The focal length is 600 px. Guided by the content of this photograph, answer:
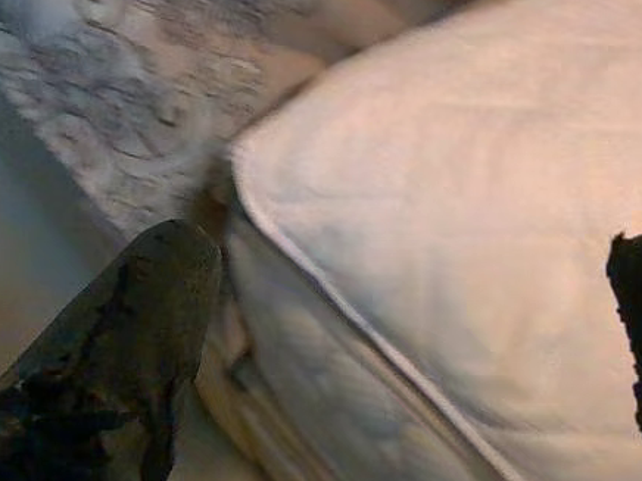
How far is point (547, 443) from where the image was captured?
321 millimetres

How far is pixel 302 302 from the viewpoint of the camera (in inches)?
17.07

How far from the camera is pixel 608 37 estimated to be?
19.91 inches

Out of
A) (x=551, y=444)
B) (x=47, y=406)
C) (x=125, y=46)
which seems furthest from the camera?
(x=125, y=46)

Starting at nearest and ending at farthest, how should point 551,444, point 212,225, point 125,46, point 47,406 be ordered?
point 47,406 → point 551,444 → point 125,46 → point 212,225

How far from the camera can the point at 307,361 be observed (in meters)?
0.469

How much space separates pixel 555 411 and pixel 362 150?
0.214 meters

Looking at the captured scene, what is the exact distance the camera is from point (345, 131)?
44.4 cm

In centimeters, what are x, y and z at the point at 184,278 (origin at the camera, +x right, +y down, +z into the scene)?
(-1.9, 0.5, 8.8)

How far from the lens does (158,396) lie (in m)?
0.075

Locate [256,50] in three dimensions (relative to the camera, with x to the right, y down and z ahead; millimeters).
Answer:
(-49, -147, 463)

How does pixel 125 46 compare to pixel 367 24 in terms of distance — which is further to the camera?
pixel 367 24

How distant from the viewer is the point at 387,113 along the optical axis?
45.2 cm

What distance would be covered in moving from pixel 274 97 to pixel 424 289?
0.205 metres

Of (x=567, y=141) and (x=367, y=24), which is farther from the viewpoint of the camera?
(x=367, y=24)

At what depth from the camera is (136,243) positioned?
9.1cm

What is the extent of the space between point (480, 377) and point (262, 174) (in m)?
0.206

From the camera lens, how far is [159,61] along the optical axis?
1.347 feet

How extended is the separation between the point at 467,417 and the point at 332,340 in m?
0.113

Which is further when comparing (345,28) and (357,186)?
(345,28)

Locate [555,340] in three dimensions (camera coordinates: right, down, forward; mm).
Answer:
(132, 57, 330)

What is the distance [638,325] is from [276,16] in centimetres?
42.8

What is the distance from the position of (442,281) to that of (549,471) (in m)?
0.119
